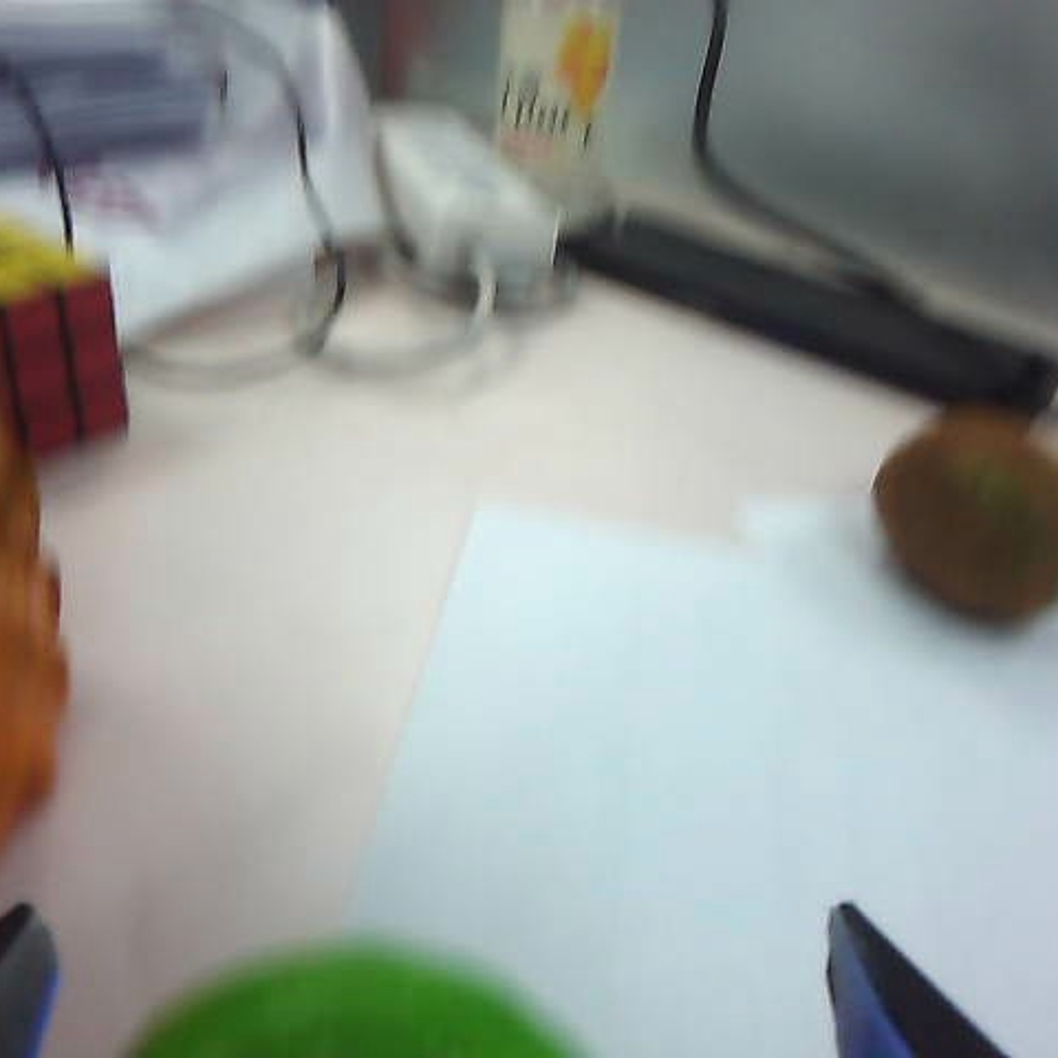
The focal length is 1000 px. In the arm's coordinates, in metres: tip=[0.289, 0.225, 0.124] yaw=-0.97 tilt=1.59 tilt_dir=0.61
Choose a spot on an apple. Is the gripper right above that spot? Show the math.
Apple: pixel (353, 1010)
Going straight down, the gripper lands: below the image
Error right in the image ~ -0.010 m
Error up in the image ~ 0.016 m
Image right, in the arm's axes = (cos(yaw), sin(yaw)) = (cos(-0.97), sin(-0.97)) = (0.565, -0.825)
Image up, in the arm's axes = (-sin(yaw), cos(yaw)) = (0.825, 0.565)
Move = error right * image right + error up * image up = -0.010 * (0.565, -0.825) + 0.016 * (0.825, 0.565) = (0.008, 0.017) m
Goal = tip + move = (0.289, 0.225) + (0.008, 0.017) = (0.297, 0.242) m
Length of the move = sqrt(0.008**2 + 0.017**2) = 0.019 m
Lined up (within 0.02 m)? 0.019 < 0.02, so yes
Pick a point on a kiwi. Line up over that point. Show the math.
Kiwi: pixel (992, 516)
Going straight down, the gripper lands: below the image
Error right in the image ~ 0.144 m
Error up in the image ~ 0.192 m
Image right, in the arm's axes = (cos(yaw), sin(yaw)) = (cos(-0.97), sin(-0.97)) = (0.565, -0.825)
Image up, in the arm's axes = (-sin(yaw), cos(yaw)) = (0.825, 0.565)
Move = error right * image right + error up * image up = 0.144 * (0.565, -0.825) + 0.192 * (0.825, 0.565) = (0.240, -0.010) m
Goal = tip + move = (0.289, 0.225) + (0.240, -0.010) = (0.529, 0.215) m
Length of the move = sqrt(0.240**2 + (-0.010)**2) = 0.240 m
Already lined up (within 0.02 m)? 0.240 >= 0.02, so no
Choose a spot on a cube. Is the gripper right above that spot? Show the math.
Cube: pixel (25, 331)
Going straight down, the gripper lands: below the image
Error right in the image ~ -0.147 m
Error up in the image ~ 0.228 m
Image right, in the arm's axes = (cos(yaw), sin(yaw)) = (cos(-0.97), sin(-0.97)) = (0.565, -0.825)
Image up, in the arm's axes = (-sin(yaw), cos(yaw)) = (0.825, 0.565)
Move = error right * image right + error up * image up = -0.147 * (0.565, -0.825) + 0.228 * (0.825, 0.565) = (0.105, 0.250) m
Goal = tip + move = (0.289, 0.225) + (0.105, 0.250) = (0.394, 0.475) m
Length of the move = sqrt(0.105**2 + 0.250**2) = 0.271 m
Lined up (within 0.02 m)? 0.271 >= 0.02, so no
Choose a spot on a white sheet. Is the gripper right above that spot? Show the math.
White sheet: pixel (783, 772)
Going straight down, the gripper lands: below the image
Error right in the image ~ 0.081 m
Error up in the image ~ 0.127 m
Image right, in the arm's axes = (cos(yaw), sin(yaw)) = (cos(-0.97), sin(-0.97)) = (0.565, -0.825)
Image up, in the arm's axes = (-sin(yaw), cos(yaw)) = (0.825, 0.565)
Move = error right * image right + error up * image up = 0.081 * (0.565, -0.825) + 0.127 * (0.825, 0.565) = (0.151, 0.005) m
Goal = tip + move = (0.289, 0.225) + (0.151, 0.005) = (0.440, 0.230) m
Length of the move = sqrt(0.151**2 + 0.005**2) = 0.151 m
Lined up (within 0.02 m)? 0.151 >= 0.02, so no
